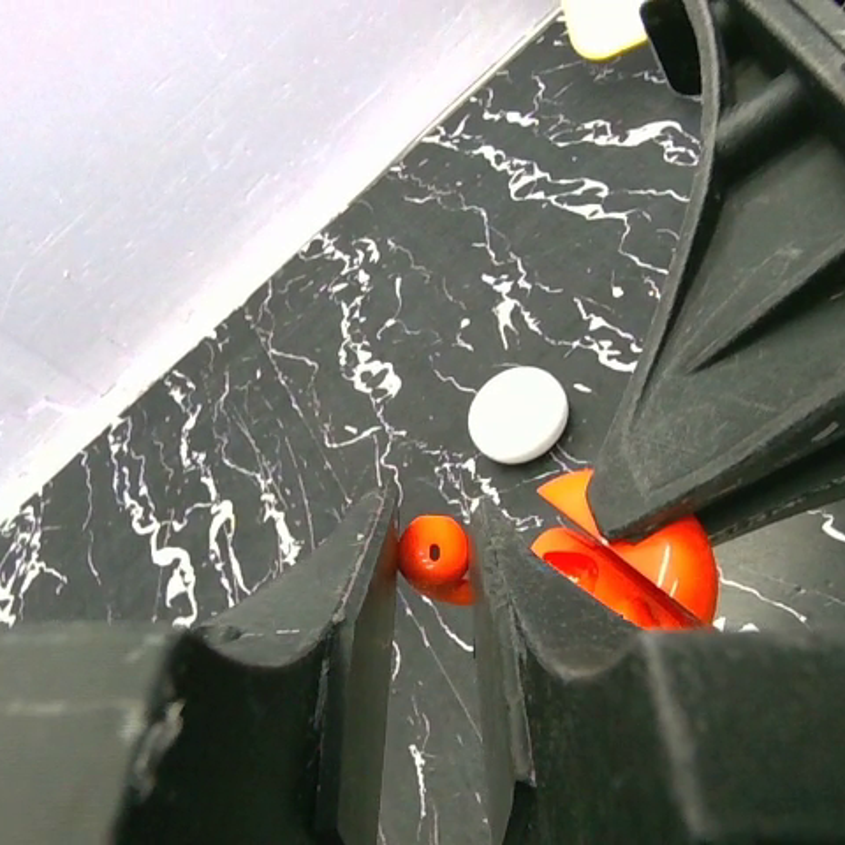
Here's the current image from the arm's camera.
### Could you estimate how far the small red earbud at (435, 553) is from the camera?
Approximately 0.143 meters.

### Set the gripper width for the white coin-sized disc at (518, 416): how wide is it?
Approximately 0.050 meters.

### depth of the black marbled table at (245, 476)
Approximately 0.432 meters.

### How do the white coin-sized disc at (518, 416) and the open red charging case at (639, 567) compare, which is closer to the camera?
The open red charging case.

